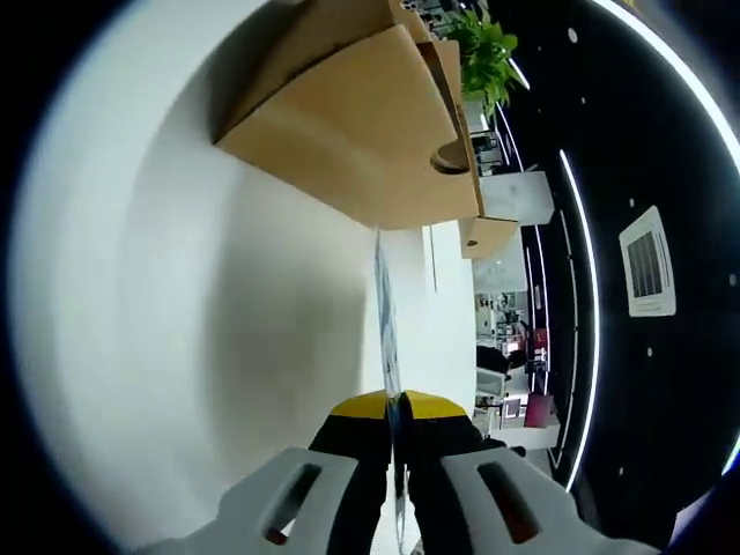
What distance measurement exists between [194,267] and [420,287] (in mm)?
269

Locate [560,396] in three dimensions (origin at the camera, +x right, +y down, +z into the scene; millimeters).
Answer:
(3705, 2428, 3755)

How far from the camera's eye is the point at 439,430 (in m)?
0.071

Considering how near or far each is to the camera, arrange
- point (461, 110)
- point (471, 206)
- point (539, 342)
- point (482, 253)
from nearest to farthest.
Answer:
point (471, 206) < point (482, 253) < point (461, 110) < point (539, 342)

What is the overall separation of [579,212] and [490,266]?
3522 mm

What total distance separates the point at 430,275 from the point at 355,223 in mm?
200

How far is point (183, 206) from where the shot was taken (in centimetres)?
6.9

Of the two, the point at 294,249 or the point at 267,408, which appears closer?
the point at 267,408

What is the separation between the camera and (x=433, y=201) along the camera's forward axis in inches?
5.90

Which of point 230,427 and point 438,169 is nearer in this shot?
point 230,427

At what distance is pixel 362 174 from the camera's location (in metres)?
0.117

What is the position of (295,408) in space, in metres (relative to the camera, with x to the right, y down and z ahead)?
(-0.049, 0.069, 0.113)

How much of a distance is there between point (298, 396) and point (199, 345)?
0.210 feet

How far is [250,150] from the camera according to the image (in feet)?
0.284

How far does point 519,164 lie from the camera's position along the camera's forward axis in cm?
431.6

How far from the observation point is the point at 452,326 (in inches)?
19.05

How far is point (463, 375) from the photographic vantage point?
56.8 cm
